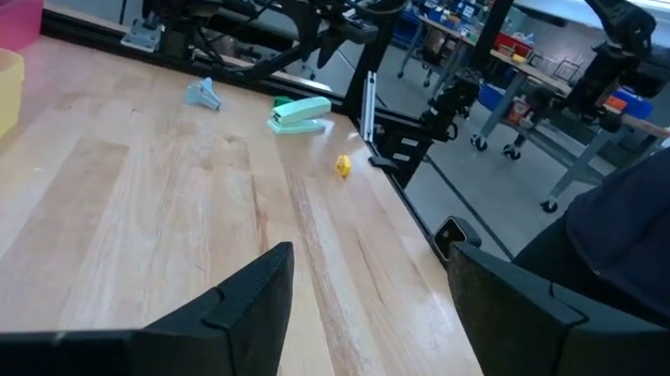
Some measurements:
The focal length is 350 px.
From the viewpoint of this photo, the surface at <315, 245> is 14.8 inches away.
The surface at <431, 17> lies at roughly 189.0 inches from the camera.
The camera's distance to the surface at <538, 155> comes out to 162.9 inches.
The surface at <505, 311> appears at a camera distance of 2.9 inches.
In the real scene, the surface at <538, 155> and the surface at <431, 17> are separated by 92.9 inches, point to point.
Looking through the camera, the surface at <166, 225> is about 12.7 inches away.
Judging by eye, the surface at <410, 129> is 32.4 inches from the camera.
